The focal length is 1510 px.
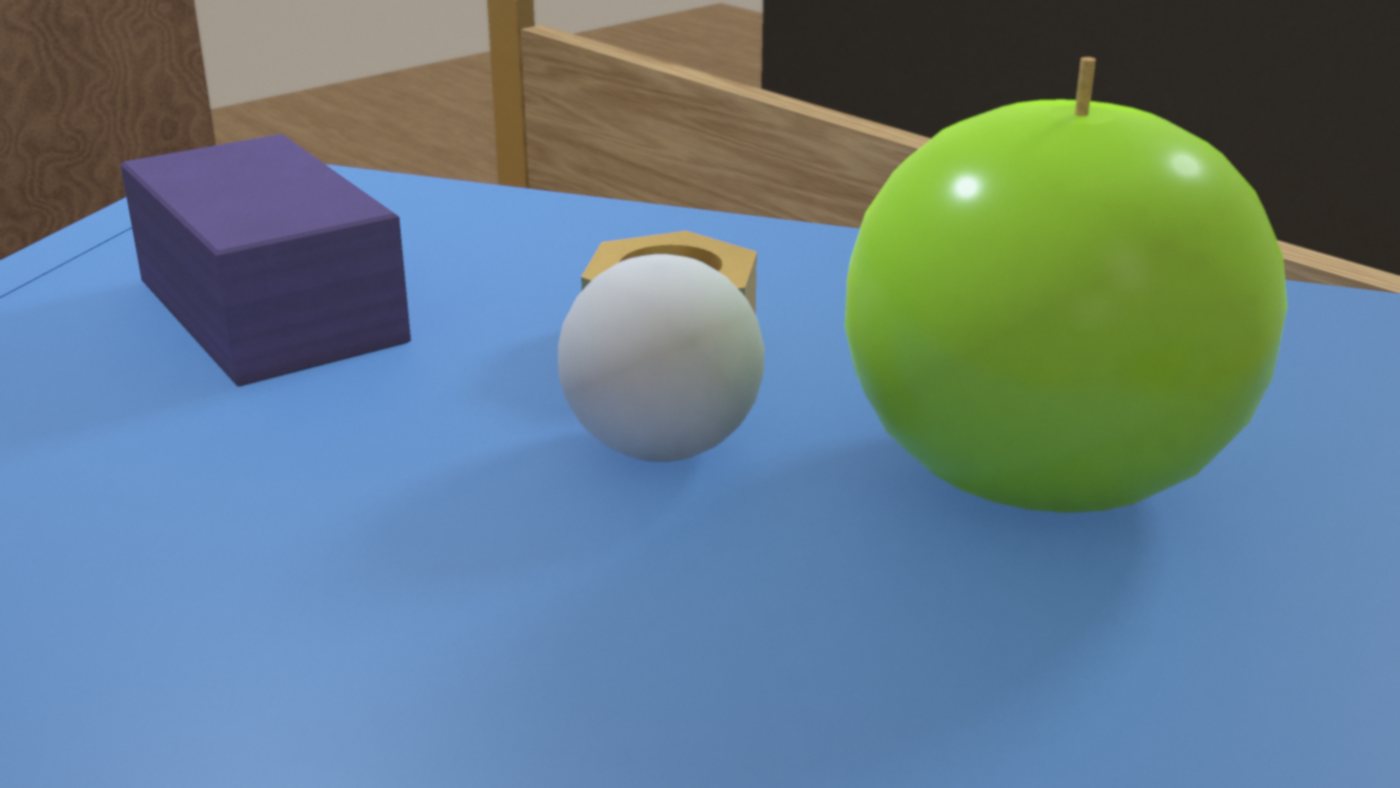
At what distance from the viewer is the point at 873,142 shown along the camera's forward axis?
92.1 centimetres

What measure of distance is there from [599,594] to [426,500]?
0.05 m

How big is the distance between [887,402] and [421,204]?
0.22 metres

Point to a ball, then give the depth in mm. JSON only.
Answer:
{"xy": [661, 358], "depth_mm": 289}

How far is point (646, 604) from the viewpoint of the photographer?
269 mm

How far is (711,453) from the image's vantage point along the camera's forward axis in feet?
1.04

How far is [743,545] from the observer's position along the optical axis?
0.29 meters

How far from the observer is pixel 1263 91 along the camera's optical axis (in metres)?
1.26

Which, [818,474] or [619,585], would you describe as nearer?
[619,585]

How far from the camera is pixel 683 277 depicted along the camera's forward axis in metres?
0.30

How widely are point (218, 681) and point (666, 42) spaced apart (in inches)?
237.96

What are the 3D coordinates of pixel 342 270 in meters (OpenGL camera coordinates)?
(-0.082, 0.028, -0.347)

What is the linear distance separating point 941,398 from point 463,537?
9.5cm

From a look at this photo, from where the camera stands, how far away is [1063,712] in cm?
24.3

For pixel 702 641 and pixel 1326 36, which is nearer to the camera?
pixel 702 641

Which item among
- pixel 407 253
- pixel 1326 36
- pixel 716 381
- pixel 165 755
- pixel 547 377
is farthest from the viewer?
pixel 1326 36

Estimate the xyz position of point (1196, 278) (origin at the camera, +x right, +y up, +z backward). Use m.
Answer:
(0.084, 0.020, -0.254)

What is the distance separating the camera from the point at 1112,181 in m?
0.26
